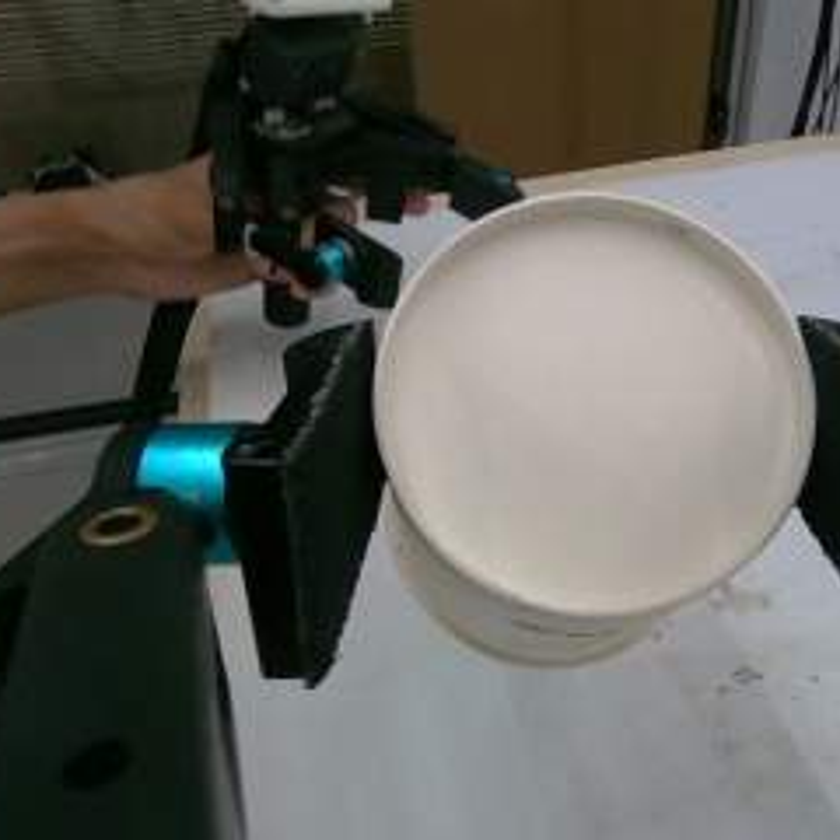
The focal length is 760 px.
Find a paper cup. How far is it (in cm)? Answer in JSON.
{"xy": [593, 379], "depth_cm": 10.1}
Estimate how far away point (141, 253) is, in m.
0.34
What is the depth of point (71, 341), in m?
1.68
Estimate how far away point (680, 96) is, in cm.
193.6
